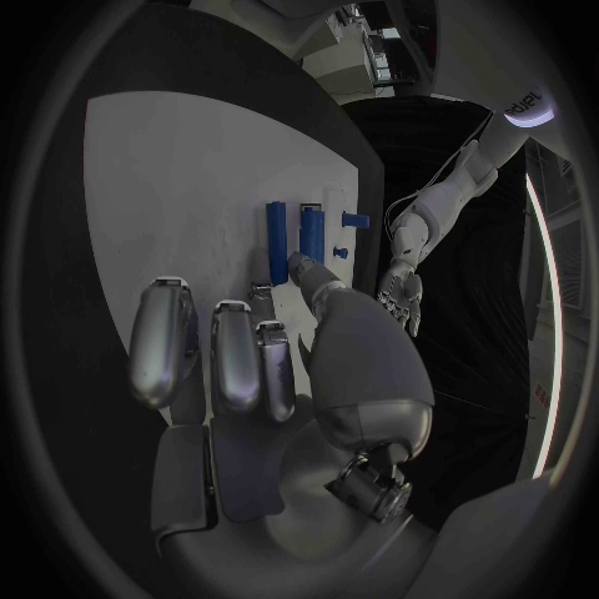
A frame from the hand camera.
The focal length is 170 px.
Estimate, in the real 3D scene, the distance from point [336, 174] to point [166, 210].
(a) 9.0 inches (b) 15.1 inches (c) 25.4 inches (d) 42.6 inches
(a)
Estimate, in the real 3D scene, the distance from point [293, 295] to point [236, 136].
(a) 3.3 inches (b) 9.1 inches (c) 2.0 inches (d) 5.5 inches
(d)
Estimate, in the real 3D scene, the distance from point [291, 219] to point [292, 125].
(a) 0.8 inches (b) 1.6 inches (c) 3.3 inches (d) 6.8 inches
(c)
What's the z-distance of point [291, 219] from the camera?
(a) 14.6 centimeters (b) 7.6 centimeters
(a)
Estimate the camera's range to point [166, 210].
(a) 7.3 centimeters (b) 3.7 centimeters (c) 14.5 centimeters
(a)
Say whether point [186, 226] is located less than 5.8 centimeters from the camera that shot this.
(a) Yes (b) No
(b)
